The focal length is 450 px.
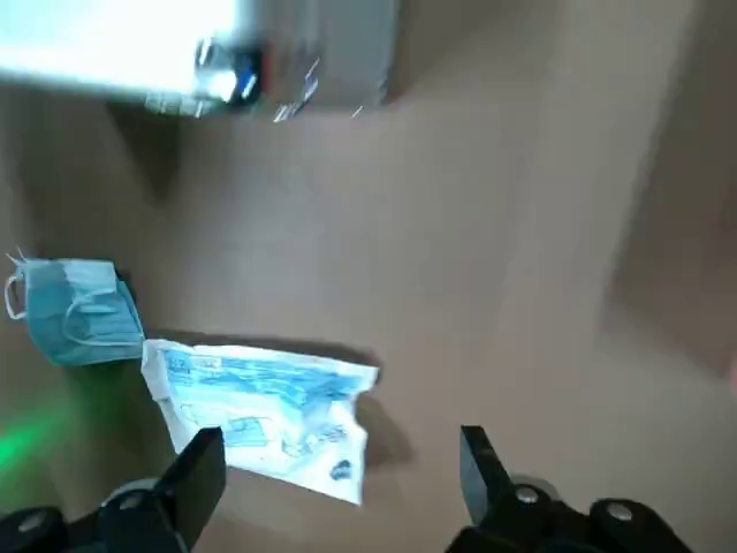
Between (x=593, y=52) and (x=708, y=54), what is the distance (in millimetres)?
53

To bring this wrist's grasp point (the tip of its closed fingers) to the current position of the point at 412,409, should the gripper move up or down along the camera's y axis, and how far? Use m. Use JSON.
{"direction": "down", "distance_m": 0.050}

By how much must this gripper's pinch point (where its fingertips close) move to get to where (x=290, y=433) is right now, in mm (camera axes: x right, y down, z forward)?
(-58, 75, 215)

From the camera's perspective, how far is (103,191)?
1.227ft

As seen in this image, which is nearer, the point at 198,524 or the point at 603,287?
the point at 198,524

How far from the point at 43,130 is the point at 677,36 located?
17.88 inches

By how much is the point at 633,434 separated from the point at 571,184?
181mm

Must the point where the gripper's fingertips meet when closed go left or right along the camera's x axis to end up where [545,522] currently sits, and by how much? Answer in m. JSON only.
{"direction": "right", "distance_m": 0.044}

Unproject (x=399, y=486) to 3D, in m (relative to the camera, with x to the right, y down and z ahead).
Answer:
(0.025, 0.183, 0.389)

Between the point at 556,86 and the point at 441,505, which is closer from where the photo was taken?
the point at 556,86

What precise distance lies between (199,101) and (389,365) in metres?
0.237

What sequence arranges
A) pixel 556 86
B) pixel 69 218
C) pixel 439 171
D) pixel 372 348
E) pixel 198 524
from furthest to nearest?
pixel 69 218 → pixel 372 348 → pixel 439 171 → pixel 556 86 → pixel 198 524

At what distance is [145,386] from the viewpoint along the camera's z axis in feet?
1.447

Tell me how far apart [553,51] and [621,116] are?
0.170ft

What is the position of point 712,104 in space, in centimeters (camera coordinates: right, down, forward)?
(17.7, -9.0, 22.9)

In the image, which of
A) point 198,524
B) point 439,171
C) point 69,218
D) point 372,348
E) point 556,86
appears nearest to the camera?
point 198,524

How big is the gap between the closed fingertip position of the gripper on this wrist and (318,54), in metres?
0.165

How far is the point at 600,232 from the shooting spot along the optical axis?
0.267 metres

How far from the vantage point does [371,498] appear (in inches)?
15.90

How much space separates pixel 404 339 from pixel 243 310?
138 mm

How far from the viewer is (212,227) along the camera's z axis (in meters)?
0.352

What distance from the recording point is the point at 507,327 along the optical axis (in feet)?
1.006

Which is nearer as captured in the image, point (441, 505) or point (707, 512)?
point (707, 512)

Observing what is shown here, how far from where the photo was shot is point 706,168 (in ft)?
0.786

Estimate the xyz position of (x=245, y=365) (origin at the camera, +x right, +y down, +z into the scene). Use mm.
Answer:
(-104, 73, 372)

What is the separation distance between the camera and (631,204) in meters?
0.257

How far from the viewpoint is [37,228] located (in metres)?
0.413
